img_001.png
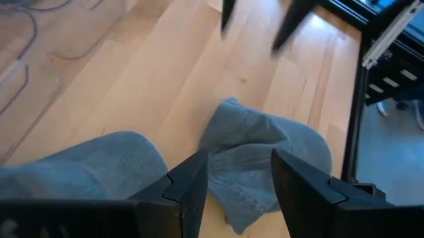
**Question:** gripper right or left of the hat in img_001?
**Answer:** right

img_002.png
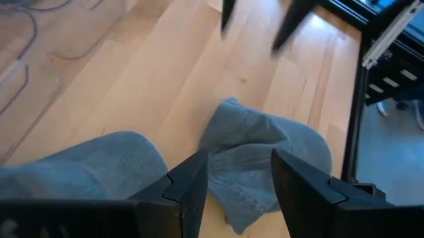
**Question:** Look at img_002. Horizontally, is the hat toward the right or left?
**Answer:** left

